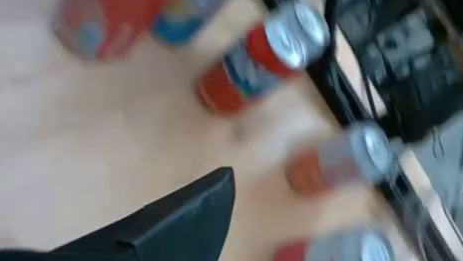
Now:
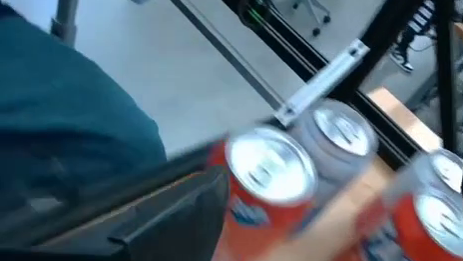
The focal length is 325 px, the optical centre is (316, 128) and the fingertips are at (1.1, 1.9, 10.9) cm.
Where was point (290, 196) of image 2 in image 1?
out of view
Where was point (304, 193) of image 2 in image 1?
out of view
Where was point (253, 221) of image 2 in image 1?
out of view
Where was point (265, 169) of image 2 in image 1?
out of view
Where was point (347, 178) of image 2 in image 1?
out of view
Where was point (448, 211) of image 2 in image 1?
[291, 36]
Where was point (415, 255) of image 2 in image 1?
[257, 58]
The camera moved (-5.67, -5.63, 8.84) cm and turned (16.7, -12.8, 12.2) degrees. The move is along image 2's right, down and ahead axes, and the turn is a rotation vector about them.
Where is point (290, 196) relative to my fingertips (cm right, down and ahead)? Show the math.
Same point in image 1: out of view, so can't triangulate
Depth ≈ 17.4 cm
Right of the camera = (x - centre x) · depth / focal length = (290 - 316) · 17.4 / 325 = -1.4 cm
Down from the camera = (y - centre y) · depth / focal length = (196 - 128) · 17.4 / 325 = 3.6 cm
Offset = (right, down, depth) - fingertips = (-1.4, 3.6, 17.4) - (1.1, 1.9, 10.9) = (-2.5, 1.7, 6.5) cm
Between the fingers? no
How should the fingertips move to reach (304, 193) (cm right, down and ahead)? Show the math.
Same point in image 1: out of view, so can't triangulate
Depth ≈ 18.2 cm
Right of the camera = (x - centre x) · depth / focal length = (304 - 316) · 18.2 / 325 = -0.7 cm
Down from the camera = (y - centre y) · depth / focal length = (193 - 128) · 18.2 / 325 = 3.6 cm
Offset = (right, down, depth) - fingertips = (-0.7, 3.6, 18.2) - (1.1, 1.9, 10.9) = (-1.8, 1.7, 7.3) cm
Between the fingers? no
